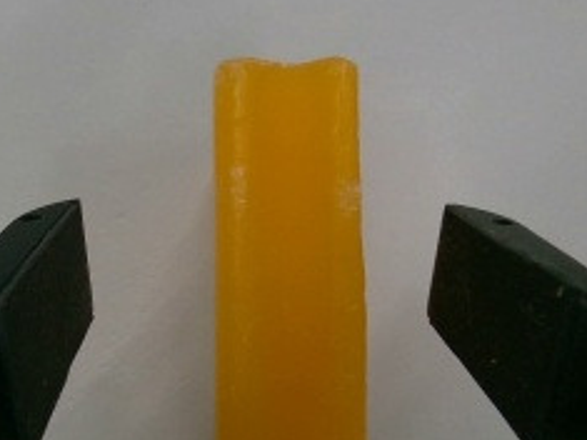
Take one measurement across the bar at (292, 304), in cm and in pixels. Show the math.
Physical size ≈ 2.8 cm
Edge pixels: (219, 305), (364, 304)
Size in the image = sqrt((364 - 219)^2 + (305 - 304)^2) = 145 px
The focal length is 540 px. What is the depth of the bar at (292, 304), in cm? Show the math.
Depth = focal length * physical size / size in the image = 540 * 2.8 / 145 = 10.4 cm
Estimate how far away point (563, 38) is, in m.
0.181
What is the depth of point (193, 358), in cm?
16.9
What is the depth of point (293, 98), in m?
0.107
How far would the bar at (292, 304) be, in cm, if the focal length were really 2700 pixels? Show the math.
Depth = focal length * physical size / size in the image = 2700 * 2.8 / 145 = 52.1 cm
